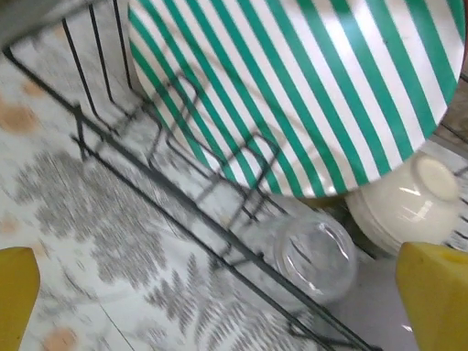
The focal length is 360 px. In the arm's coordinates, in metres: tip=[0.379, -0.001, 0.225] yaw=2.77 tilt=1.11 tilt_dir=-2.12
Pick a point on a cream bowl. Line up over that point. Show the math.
Cream bowl: pixel (407, 204)
Going straight down, the gripper lands at: (115, 341)
Gap right in the image ≈ 0.231 m
Gap up in the image ≈ 0.105 m
Image right, in the arm's axes = (cos(yaw), sin(yaw)) = (cos(2.77), sin(2.77)) = (-0.932, 0.363)
Image up, in the arm's axes = (-sin(yaw), cos(yaw)) = (-0.363, -0.932)
Move = gap right × image right + gap up × image up = 0.231 × (-0.932, 0.363) + 0.105 × (-0.363, -0.932) = (-0.253, -0.014) m
Target = tip + move = (0.379, -0.001) + (-0.253, -0.014) = (0.126, -0.015) m
Length of the move = √((-0.253)² + (-0.014)²) = 0.253 m
Lined up already (within 0.02 m)? 0.253 ≥ 0.02, so no
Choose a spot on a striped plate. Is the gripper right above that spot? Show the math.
Striped plate: pixel (306, 39)
Going straight down, the gripper lands at: (115, 341)
Gap right in the image ≈ 0.087 m
Gap up in the image ≈ 0.173 m
Image right, in the arm's axes = (cos(yaw), sin(yaw)) = (cos(2.77), sin(2.77)) = (-0.932, 0.363)
Image up, in the arm's axes = (-sin(yaw), cos(yaw)) = (-0.363, -0.932)
Move = gap right × image right + gap up × image up = 0.087 × (-0.932, 0.363) + 0.173 × (-0.363, -0.932) = (-0.144, -0.130) m
Target = tip + move = (0.379, -0.001) + (-0.144, -0.130) = (0.235, -0.131) m
Length of the move = √((-0.144)² + (-0.130)²) = 0.194 m
Lined up (within 0.02 m)? 0.194 ≥ 0.02, so no
